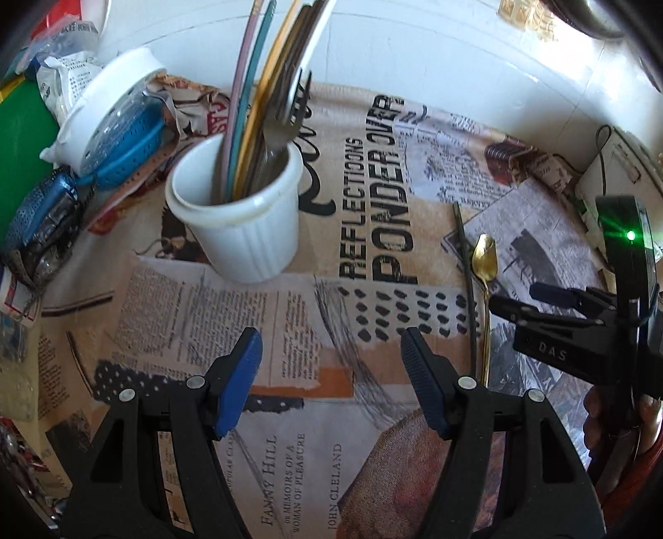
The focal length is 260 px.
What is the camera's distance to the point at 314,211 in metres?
0.245

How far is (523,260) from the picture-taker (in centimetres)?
23.7

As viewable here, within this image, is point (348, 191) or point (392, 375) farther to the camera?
point (348, 191)

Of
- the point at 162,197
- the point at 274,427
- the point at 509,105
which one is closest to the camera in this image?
the point at 274,427

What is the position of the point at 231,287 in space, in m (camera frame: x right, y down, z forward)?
(-0.083, 0.017, 0.200)

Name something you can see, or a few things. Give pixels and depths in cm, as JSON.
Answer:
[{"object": "cloth-covered counter", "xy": [290, 415], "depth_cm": 15.7}]

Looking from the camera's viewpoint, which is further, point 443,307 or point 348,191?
point 348,191

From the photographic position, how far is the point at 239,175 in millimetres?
168

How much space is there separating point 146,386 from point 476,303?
29.8cm

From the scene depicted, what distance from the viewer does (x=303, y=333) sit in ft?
0.613

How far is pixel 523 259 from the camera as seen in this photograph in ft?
0.781

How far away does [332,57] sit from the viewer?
0.845 ft

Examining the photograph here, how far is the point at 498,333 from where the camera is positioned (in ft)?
0.642

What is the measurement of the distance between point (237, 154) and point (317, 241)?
104 millimetres

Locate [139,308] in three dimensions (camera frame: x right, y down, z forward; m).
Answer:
(-0.174, 0.037, 0.181)

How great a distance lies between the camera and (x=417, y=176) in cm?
28.6

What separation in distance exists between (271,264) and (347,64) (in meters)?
0.292

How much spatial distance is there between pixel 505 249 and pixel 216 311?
30.2cm
